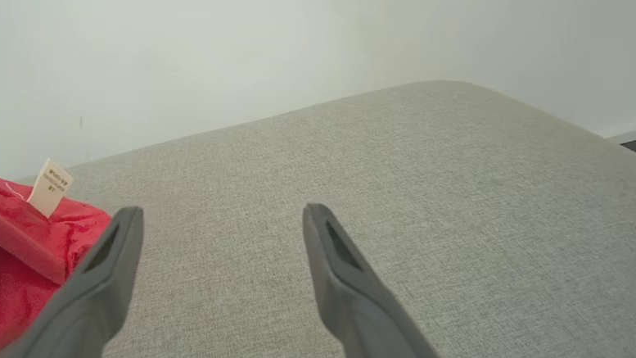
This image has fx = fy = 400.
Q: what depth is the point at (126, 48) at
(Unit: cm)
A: 53.6 centimeters
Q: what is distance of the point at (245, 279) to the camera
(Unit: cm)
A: 22.7 centimeters
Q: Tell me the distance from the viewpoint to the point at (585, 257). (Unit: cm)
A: 23.4 centimeters
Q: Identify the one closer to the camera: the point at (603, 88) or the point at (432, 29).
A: The point at (432, 29)
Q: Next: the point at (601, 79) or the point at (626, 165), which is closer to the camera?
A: The point at (626, 165)
